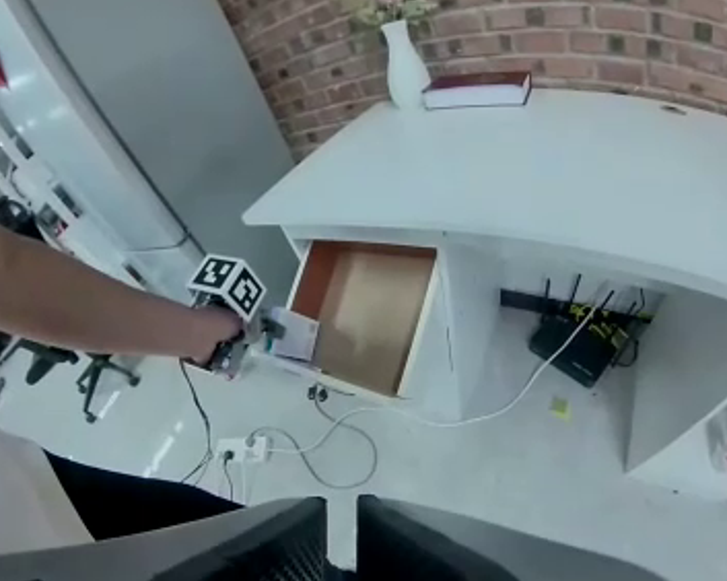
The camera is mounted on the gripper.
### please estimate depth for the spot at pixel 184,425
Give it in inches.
Somewhere near 48.7 inches.

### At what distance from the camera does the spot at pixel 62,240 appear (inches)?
The camera is 47.1 inches from the spot at pixel 62,240.

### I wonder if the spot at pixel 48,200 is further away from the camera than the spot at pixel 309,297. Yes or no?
yes

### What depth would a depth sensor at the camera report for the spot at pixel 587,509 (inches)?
Around 26.2 inches.

